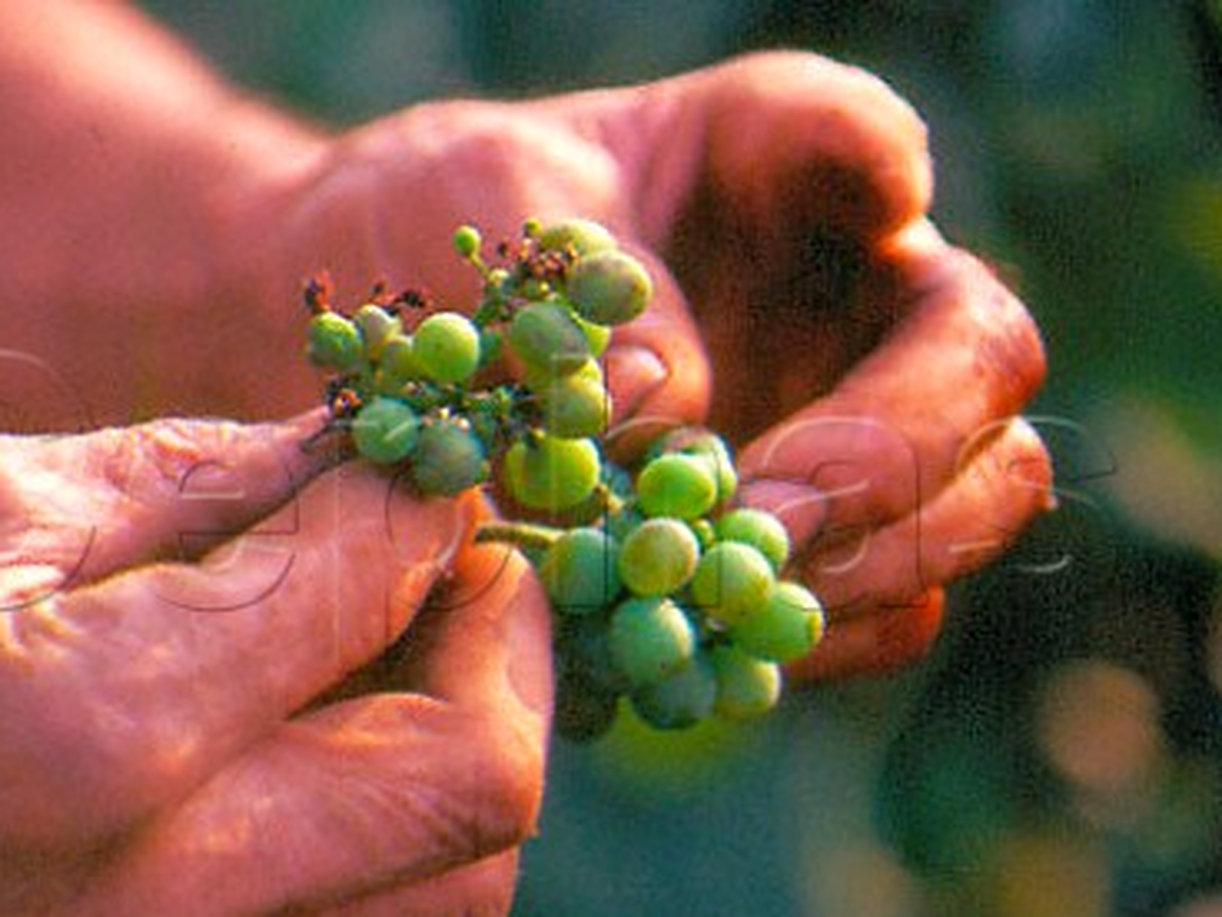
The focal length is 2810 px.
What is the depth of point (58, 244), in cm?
64.4
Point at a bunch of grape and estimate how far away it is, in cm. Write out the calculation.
Position in the image: (602, 519)
Edge pixels: (416, 294), (768, 706)
Span in pixels = √((768 − 416)² + (706 − 294)²) = 542 px
True span ≈ 8.5 cm
Depth = focal length × true span / span in pixels = 2810 × 8.5 / 542 = 44.1 cm
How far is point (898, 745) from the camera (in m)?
0.65
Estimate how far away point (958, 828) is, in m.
0.64
